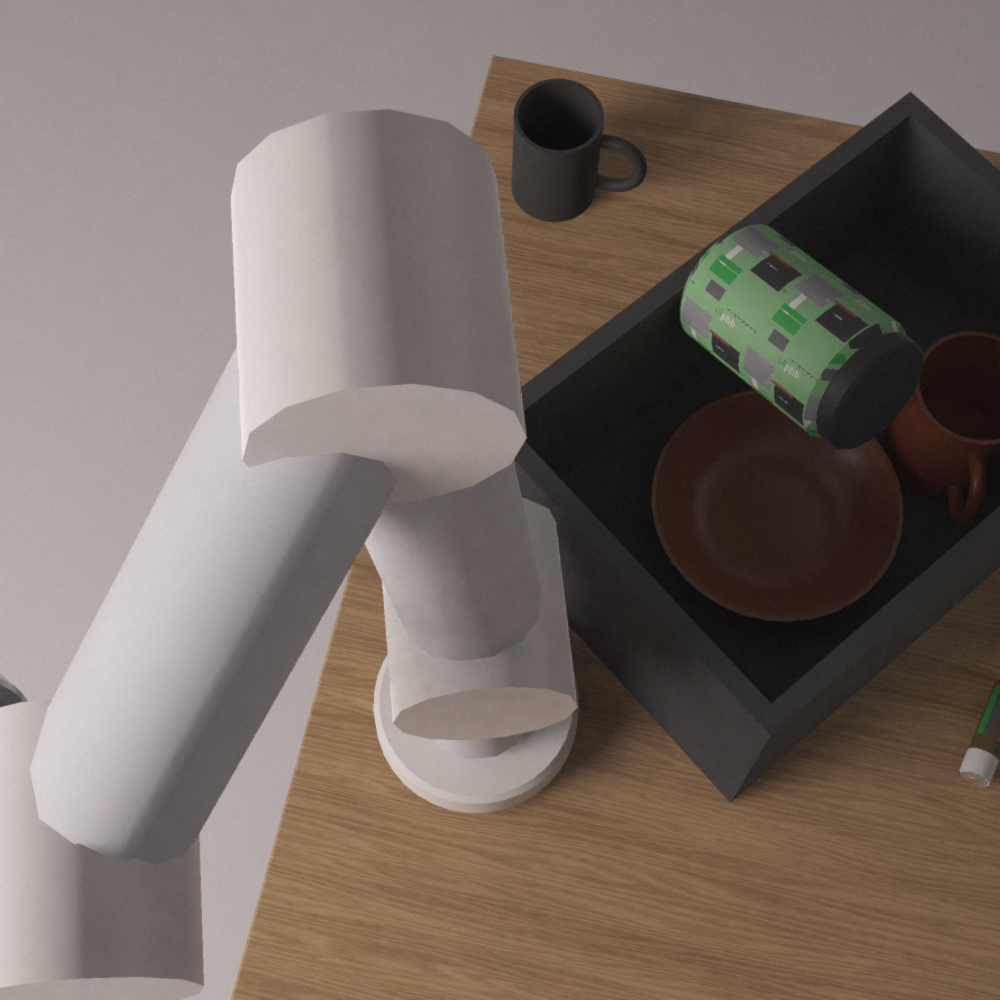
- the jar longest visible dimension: 16 cm
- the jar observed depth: 105 cm
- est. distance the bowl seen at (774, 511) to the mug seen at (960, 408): 16 cm
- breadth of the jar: 8 cm
